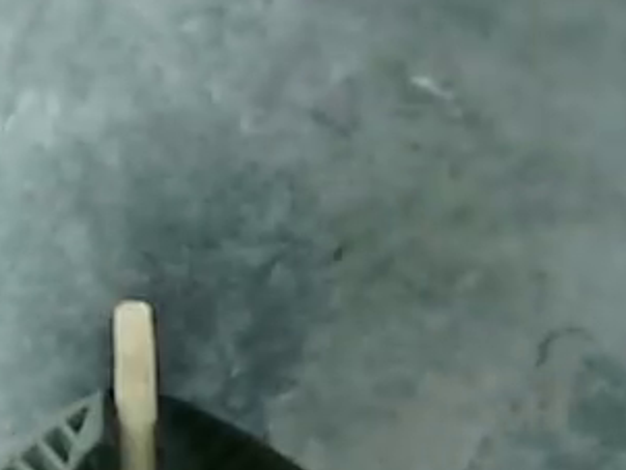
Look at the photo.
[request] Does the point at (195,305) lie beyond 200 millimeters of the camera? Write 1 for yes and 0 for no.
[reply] 0
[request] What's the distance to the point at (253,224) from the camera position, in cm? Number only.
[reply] 10.9
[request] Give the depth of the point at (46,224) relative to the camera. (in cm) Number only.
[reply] 10.5
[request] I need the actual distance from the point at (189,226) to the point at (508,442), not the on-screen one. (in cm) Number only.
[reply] 5.2
